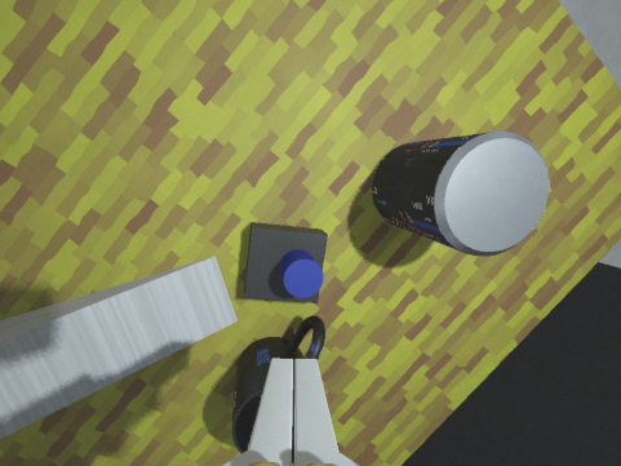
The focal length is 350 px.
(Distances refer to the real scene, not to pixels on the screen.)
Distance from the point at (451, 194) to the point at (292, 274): 12 cm
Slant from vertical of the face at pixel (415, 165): 0 degrees
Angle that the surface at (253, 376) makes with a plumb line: 1 degree
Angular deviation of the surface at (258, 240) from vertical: 90 degrees
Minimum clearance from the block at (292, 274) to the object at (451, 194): 5 cm
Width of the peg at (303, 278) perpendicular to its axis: 3 cm
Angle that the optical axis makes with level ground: 74 degrees
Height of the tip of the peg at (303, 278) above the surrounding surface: 3 cm
